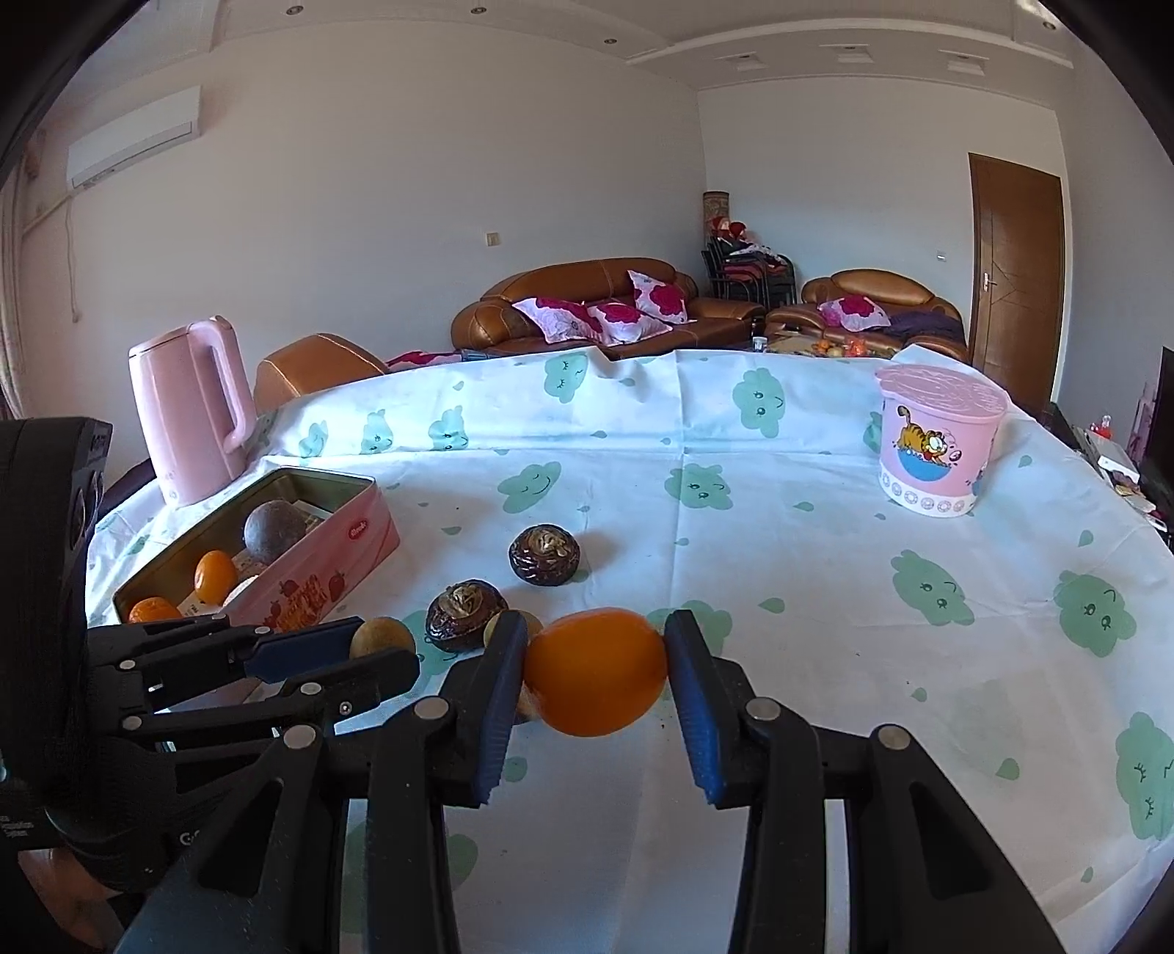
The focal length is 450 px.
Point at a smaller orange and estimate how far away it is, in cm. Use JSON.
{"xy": [218, 574], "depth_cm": 23.1}
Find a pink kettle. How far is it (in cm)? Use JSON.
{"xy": [205, 455], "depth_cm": 39.7}
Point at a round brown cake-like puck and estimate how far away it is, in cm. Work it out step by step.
Pixel: (544, 555)
Opposite edges: (508, 555), (580, 555)
Span in the image = 580 − 508 = 72 px
Physical span ≈ 3.9 cm
Distance from the camera = focal length × physical span / span in the image = 450 × 3.9 / 72 = 24.4 cm
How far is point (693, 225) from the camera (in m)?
3.60
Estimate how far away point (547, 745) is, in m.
0.16
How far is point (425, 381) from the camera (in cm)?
43.9
